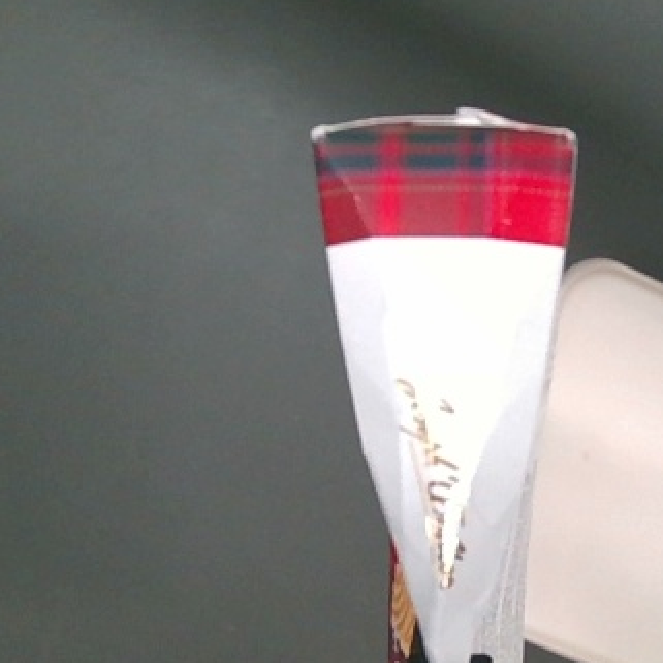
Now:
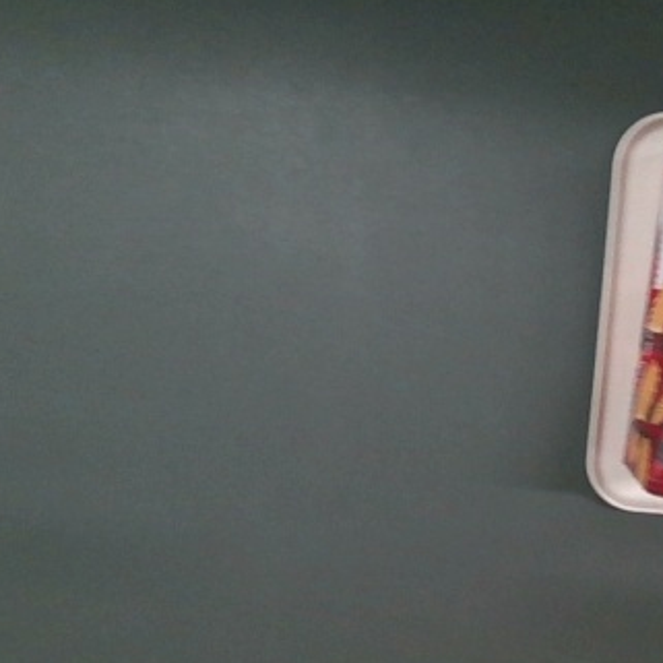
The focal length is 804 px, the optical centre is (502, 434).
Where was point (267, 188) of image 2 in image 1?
[216, 187]
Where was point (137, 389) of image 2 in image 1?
[3, 333]
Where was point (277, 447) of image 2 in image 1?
[135, 441]
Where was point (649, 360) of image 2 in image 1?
hidden
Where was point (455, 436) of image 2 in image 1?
[320, 490]
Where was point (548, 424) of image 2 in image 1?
hidden
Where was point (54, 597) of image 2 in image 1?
out of view
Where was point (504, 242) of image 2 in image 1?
hidden
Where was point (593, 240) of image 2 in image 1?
hidden
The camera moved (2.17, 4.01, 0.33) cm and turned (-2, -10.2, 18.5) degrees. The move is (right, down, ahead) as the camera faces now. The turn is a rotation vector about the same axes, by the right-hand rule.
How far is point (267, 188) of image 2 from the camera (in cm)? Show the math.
In image 1: (216, 187)
Lens distortion: small
With the camera's turn undone = (216, 187) rotated by (2, 10.2, -18.5) degrees = (301, 248)
Disparity in y = 248 − 188 = 60 px
Pixels from centre = 248 − 434 = -186 px
Depth = (focal length × move down − pixels from centre × move ahead) / disparity = (804 × 4.01 − (-186) × 0.33) / 60 = (3224.04 − (-61.38)) / 60 = 3285.42 / 60 = 54.8 cm
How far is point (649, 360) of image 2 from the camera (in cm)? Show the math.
In image 1: hidden, so can't triangulate
Estimated depth ≈ 52.3 cm
